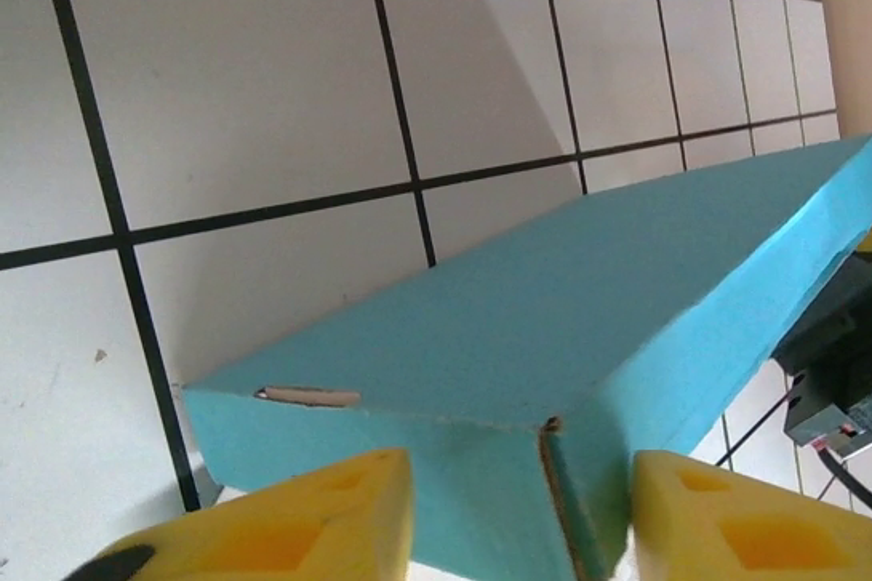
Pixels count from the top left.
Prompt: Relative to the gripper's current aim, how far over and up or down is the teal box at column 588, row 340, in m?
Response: right by 0.012; up by 0.008

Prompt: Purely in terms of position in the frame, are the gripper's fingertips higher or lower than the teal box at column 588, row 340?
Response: lower

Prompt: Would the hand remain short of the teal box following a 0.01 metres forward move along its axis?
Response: yep

